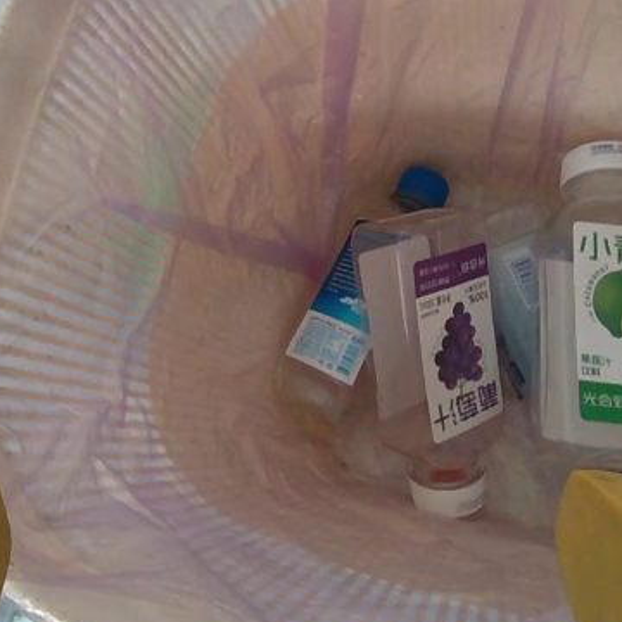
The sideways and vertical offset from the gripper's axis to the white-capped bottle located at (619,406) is 14.6 cm right and 11.4 cm down.
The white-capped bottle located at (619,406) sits 24.8 cm from the gripper's fingertips.
